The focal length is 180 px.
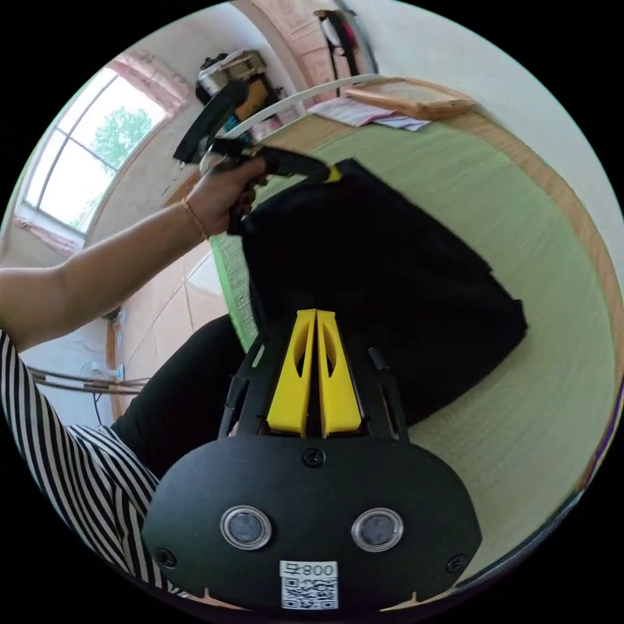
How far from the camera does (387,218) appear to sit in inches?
9.51

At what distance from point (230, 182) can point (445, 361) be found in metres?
0.360

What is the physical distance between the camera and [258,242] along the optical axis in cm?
28.4

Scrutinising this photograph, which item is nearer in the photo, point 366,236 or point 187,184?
point 366,236

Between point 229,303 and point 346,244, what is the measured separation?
0.239m

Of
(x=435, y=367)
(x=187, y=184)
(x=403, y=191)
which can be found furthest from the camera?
(x=187, y=184)

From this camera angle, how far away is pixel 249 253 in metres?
0.284

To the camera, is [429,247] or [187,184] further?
[187,184]

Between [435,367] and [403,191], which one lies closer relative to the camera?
[435,367]

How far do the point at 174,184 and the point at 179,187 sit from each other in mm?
87

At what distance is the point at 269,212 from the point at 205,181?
5.13 inches

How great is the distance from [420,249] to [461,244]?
3.07 inches

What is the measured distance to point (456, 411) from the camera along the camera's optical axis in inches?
7.51

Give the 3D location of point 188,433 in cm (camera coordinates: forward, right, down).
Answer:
(23.6, -22.4, 20.1)

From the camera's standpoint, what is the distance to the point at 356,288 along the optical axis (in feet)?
0.796

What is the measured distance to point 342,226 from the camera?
257mm

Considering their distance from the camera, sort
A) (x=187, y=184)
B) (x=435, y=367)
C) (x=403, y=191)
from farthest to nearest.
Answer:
1. (x=187, y=184)
2. (x=403, y=191)
3. (x=435, y=367)

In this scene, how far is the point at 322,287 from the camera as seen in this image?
0.838 feet

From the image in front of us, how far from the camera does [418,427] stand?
20.2 centimetres

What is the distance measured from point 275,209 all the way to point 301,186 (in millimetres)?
66

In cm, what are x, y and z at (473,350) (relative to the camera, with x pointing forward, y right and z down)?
(18.7, 20.9, 4.3)

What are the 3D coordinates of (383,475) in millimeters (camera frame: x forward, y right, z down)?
(39, 19, 45)

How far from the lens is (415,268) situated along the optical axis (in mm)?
224
